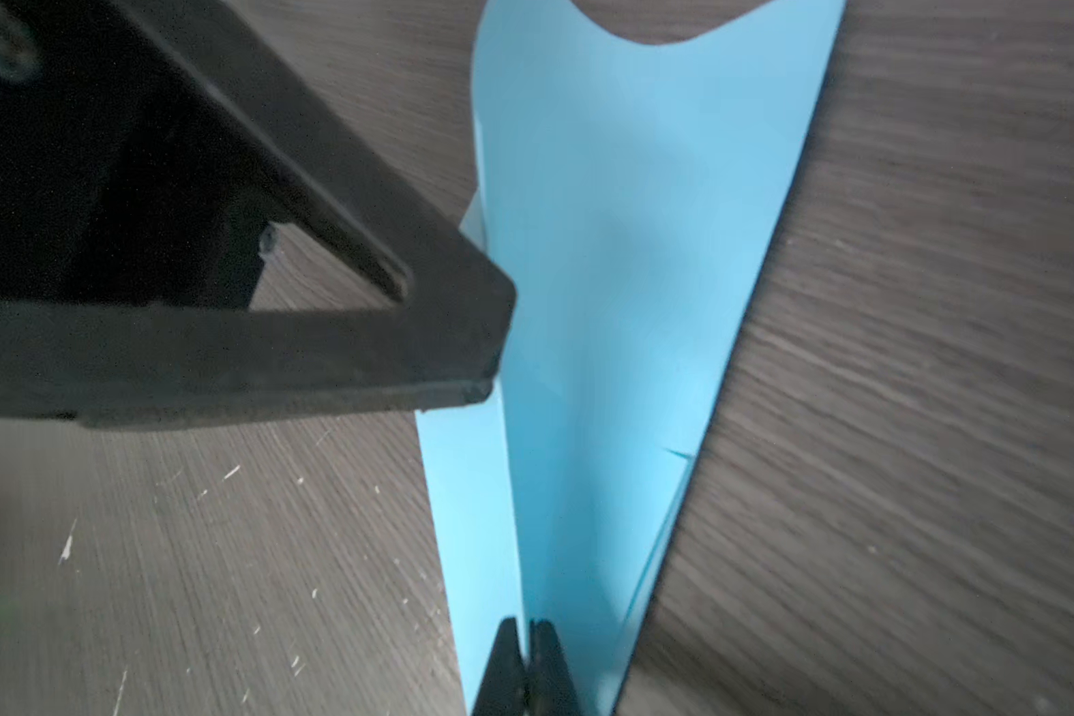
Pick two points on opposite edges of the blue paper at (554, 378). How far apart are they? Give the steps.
True size ≈ 16.2 cm
Opposite edges: (463, 690), (653, 46)
Size in the image = √((653 - 463)² + (690 - 46)²) = 671 px
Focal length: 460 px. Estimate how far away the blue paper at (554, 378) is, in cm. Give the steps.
Distance from the camera = focal length · true size / size in the image = 460 · 16.2 / 671 = 11.1 cm
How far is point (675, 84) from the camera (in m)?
0.121
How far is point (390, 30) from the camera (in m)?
0.226
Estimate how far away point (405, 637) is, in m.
0.115
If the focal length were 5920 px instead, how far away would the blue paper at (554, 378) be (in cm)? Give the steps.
Distance from the camera = focal length · true size / size in the image = 5920 · 16.2 / 671 = 142.9 cm
